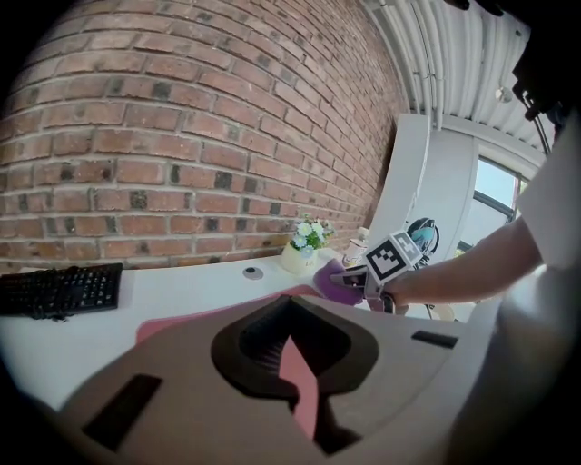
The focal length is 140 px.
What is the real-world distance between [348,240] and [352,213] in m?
0.231

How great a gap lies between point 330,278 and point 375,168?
97.2 cm

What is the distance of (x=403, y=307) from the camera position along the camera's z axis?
19.7cm

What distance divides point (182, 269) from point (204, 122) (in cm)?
35.5

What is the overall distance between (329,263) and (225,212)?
0.996 feet

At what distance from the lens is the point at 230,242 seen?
388 mm

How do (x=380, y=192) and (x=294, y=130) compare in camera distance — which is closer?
(x=294, y=130)

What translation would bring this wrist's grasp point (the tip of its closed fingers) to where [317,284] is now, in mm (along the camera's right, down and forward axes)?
(66, 91, 235)

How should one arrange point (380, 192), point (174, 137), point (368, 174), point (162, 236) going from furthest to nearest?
point (380, 192), point (368, 174), point (162, 236), point (174, 137)

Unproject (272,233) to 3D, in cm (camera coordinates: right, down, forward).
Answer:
(-6.0, 1.2, 48.7)

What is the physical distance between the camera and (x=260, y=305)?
0.088 metres

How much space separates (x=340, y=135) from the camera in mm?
512

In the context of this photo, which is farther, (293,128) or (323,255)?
(323,255)

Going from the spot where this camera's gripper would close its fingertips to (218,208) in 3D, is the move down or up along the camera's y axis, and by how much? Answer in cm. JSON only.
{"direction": "up", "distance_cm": 11.0}

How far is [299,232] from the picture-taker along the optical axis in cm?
35.2

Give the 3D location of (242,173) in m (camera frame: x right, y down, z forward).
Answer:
(-0.122, -0.151, 0.334)

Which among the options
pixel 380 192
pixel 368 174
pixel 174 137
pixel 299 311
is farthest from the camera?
pixel 380 192

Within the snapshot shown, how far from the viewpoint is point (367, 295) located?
217 millimetres

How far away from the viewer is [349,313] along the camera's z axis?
74 millimetres

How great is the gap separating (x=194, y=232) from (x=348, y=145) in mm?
719

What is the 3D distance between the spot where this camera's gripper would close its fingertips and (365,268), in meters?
0.205

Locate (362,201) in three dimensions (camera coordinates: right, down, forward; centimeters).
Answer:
(53.6, -21.5, 92.4)

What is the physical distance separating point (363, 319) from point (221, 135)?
0.390m

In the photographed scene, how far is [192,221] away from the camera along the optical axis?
297 mm

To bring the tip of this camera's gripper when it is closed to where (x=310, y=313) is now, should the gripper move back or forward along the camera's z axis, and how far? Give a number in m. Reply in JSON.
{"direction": "back", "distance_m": 0.032}

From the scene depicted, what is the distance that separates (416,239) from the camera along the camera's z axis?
1.011 metres

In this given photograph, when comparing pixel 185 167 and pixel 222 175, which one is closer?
pixel 185 167
